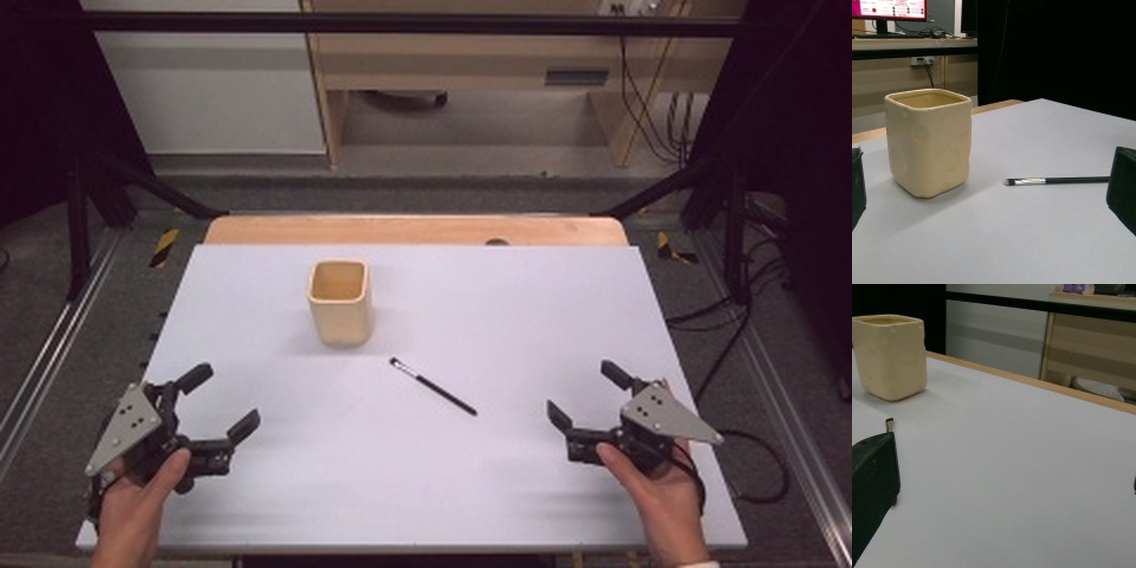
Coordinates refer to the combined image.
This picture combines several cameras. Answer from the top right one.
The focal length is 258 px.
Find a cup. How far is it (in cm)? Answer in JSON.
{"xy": [928, 142], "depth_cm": 26.8}
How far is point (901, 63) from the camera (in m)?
1.57
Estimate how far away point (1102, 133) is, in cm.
50.9
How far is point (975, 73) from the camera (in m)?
1.99
